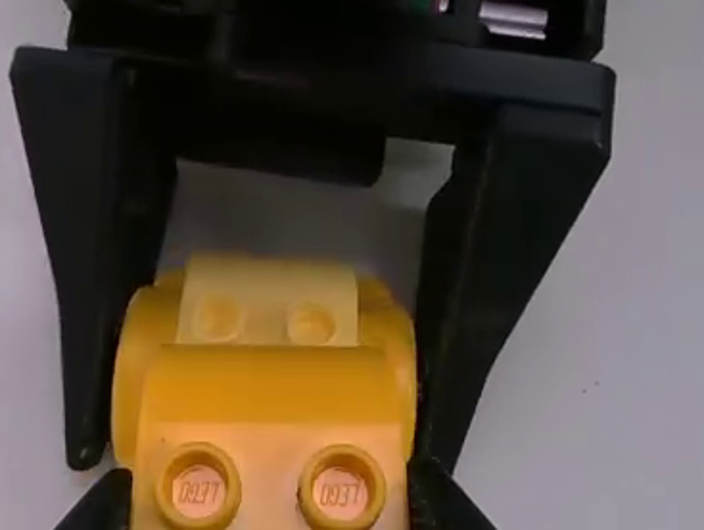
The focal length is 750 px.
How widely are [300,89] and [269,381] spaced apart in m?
0.055

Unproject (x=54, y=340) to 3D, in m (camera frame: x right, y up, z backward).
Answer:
(-0.069, -0.018, -0.168)

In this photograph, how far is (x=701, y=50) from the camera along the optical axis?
0.245 metres

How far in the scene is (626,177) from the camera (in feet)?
0.699

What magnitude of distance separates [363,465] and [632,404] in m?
0.109

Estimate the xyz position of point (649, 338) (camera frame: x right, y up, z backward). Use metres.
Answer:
(0.070, -0.017, -0.187)

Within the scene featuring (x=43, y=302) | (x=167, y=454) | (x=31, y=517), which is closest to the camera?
(x=167, y=454)

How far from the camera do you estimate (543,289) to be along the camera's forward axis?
19.1 centimetres

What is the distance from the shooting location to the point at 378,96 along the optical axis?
0.127 m

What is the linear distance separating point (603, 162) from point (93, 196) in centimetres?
8.7

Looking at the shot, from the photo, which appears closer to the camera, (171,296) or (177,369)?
(177,369)

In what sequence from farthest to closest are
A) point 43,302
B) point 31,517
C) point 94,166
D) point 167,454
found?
point 43,302 → point 31,517 → point 94,166 → point 167,454

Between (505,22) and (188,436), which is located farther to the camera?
(505,22)

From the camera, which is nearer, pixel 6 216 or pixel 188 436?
pixel 188 436

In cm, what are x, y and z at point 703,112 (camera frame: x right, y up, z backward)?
(10.2, 4.5, -23.0)

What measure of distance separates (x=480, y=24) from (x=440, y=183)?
0.076 m

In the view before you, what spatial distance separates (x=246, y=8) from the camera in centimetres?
12.7

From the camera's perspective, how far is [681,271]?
19.9 cm

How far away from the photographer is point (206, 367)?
3.80 inches

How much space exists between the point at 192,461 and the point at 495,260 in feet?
0.221

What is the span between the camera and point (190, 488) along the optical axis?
0.280 feet

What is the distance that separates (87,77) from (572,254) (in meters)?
0.128

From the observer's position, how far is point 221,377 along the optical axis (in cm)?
9.5
